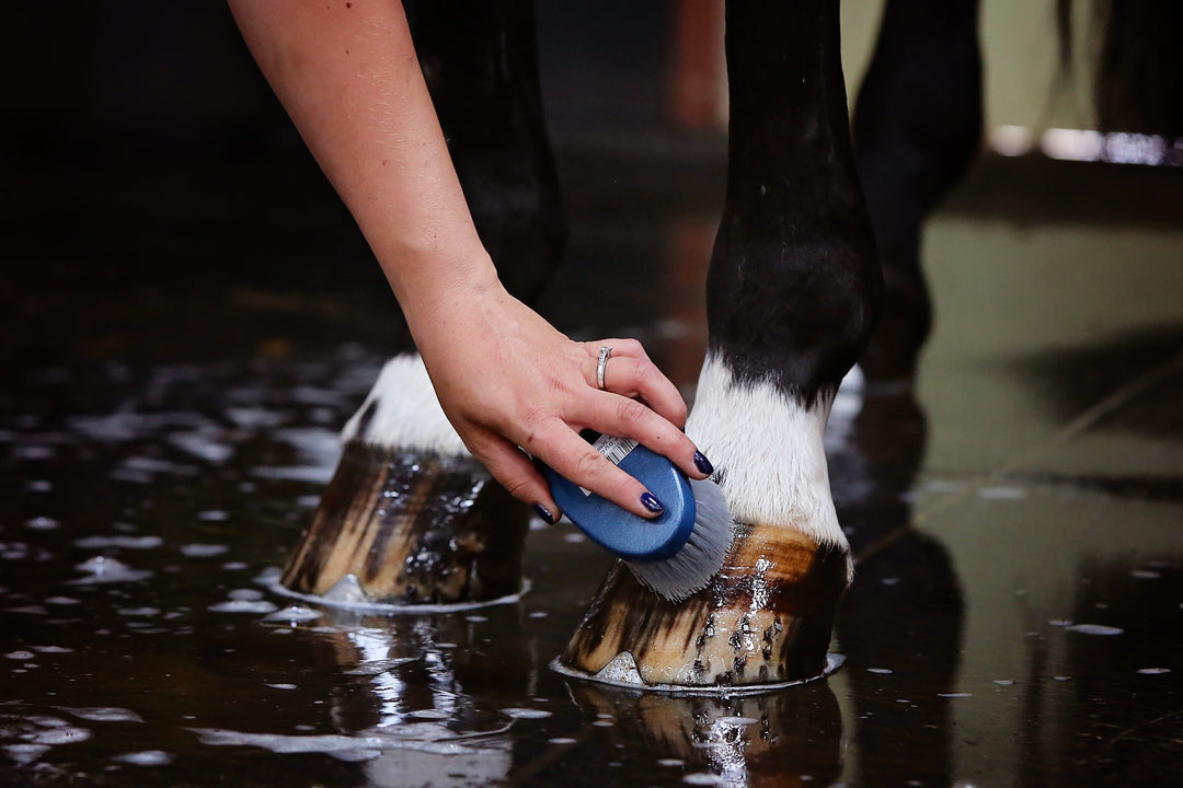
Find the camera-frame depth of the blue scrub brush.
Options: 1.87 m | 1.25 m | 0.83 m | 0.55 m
1.25 m
